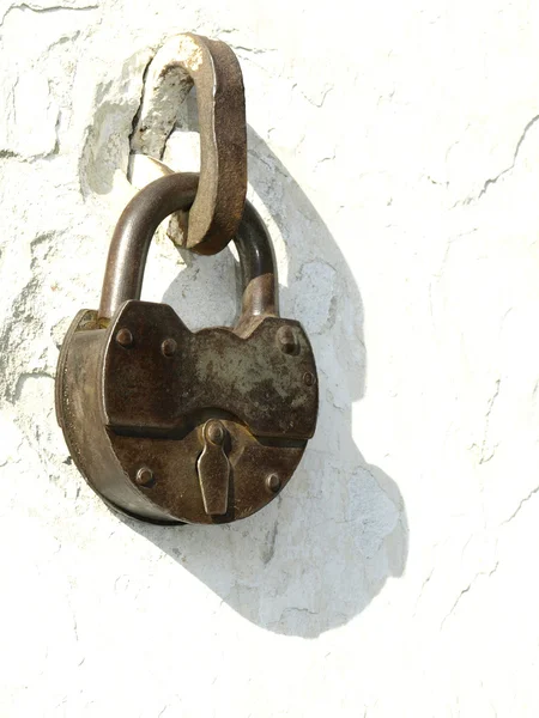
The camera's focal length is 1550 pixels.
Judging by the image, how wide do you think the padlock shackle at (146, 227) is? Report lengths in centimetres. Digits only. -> 5.5
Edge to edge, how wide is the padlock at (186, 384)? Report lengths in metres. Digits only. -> 0.083
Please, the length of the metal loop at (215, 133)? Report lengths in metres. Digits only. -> 0.073
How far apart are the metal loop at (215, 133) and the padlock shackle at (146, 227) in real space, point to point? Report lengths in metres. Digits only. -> 0.040
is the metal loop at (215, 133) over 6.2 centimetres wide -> no
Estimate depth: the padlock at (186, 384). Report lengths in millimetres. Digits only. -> 487
